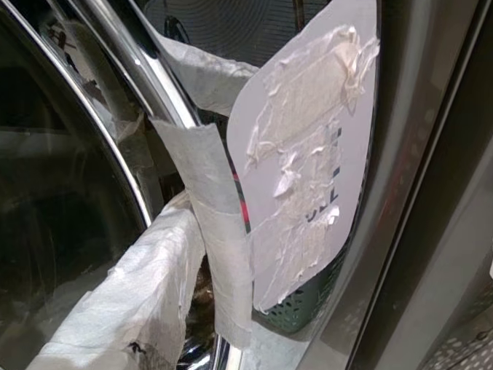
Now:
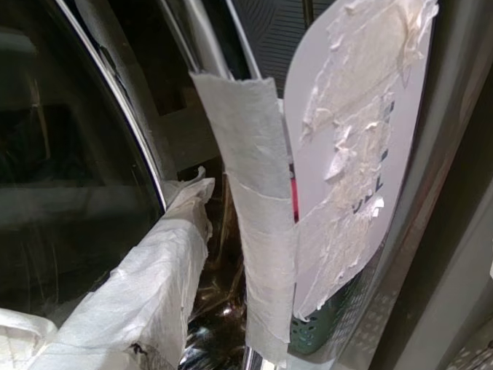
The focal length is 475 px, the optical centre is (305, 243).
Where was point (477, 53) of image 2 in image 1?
[454, 68]
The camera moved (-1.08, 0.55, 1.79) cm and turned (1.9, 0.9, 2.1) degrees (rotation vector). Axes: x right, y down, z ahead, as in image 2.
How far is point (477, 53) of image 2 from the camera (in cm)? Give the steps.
In image 1: (454, 68)
Lens distortion: small
Corrected for the turn = (454, 68) rotated by (-1.9, -0.9, -2.1) degrees = (438, 81)
Shift in x = 438 − 477 = -39 px
Pixels from centre = 438 − 305 = 133 px
Depth = (focal length × move right − pixels from centre × move ahead) ÷ shift = (475 × (-1.08) − 133 × 1.79) ÷ (-39) = (-513 − 238.07) ÷ (-39) = -751.07 ÷ (-39) = 19.3 cm
